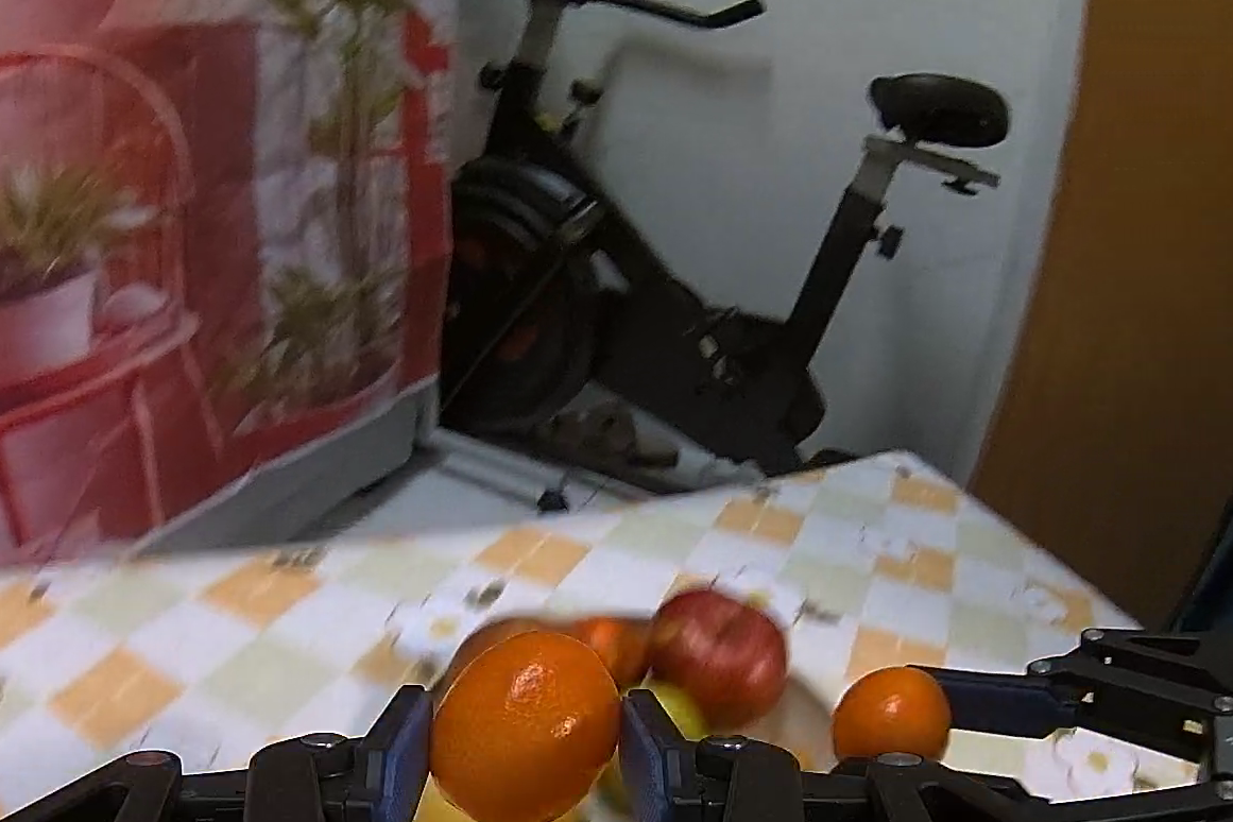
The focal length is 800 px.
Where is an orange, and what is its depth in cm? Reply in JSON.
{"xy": [528, 731], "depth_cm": 13.9}
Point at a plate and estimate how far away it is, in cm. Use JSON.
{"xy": [809, 704], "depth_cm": 33.8}
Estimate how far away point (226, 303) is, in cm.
92.3
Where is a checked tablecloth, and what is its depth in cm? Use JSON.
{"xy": [114, 651], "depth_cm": 37.2}
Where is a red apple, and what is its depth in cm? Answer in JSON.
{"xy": [719, 651], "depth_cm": 31.9}
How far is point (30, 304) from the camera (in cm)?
67.5
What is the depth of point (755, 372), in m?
1.186
